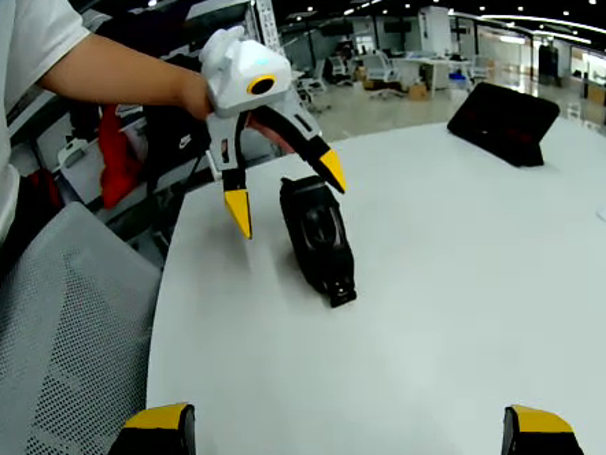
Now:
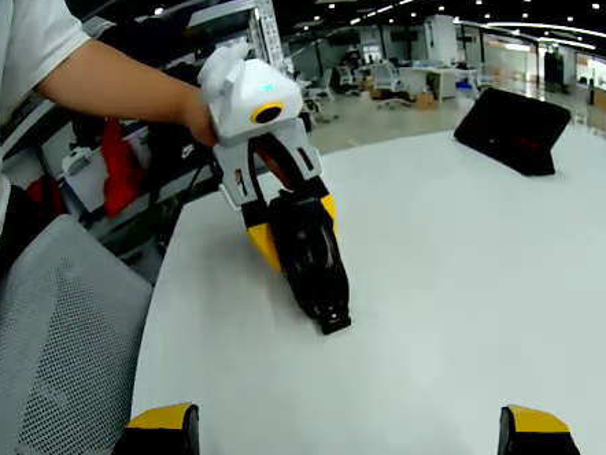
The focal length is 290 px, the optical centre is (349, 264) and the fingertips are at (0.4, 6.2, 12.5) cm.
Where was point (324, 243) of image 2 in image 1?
[333, 224]
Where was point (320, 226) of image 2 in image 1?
[329, 208]
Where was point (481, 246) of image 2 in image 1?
[474, 230]
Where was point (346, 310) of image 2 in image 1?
[351, 285]
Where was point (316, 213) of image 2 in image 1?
[324, 198]
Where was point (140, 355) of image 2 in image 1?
[153, 339]
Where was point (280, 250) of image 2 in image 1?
[290, 229]
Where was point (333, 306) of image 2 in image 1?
[340, 282]
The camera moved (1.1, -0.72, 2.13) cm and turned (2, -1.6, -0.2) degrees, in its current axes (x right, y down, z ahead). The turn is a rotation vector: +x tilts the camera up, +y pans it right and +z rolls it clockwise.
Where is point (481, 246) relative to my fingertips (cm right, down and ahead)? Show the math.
In image 1: (474, 230)
Lens distortion: small
Corrected for the turn = (474, 230) rotated by (-2, 1.6, 0.2) degrees = (483, 240)
Shift in y = 240 - 246 = -6 px, too small to triangulate
Estimated depth ≈ 27.7 cm
Right of the camera ≈ 13.7 cm
Down from the camera ≈ -1.9 cm
From the fingertips = (right, down, depth) - fingertips = (13.7, -1.9, 27.7) - (0.4, 6.2, 12.5) = (13.3, -8.1, 15.2) cm
Is that point where the fingertips would close? no
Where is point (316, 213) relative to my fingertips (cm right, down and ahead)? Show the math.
In image 1: (324, 198)
Lens distortion: small
Corrected for the turn = (324, 198) rotated by (-2, 1.6, 0.2) degrees = (333, 209)
Shift in x = 333 - 316 = 17 px
Pixels from centre = 333 - 349 = -16 px
Depth = (focal length · move right - pixels from centre · move ahead) / shift = (290 · 1.1 - (-16) · 2.13) / 17 = (319 - (-34.08)) / 17 = 353.08 / 17 = 20.8 cm
Right of the camera = (x - centre x) · depth / focal length = (316 - 349) · 20.8 / 290 = -2.4 cm
Down from the camera = (y - centre y) · depth / focal length = (213 - 264) · 20.8 / 290 = -3.7 cm
From the fingertips = (right, down, depth) - fingertips = (-2.4, -3.7, 20.8) - (0.4, 6.2, 12.5) = (-2.8, -9.9, 8.3) cm
Is that point where the fingertips would close? no
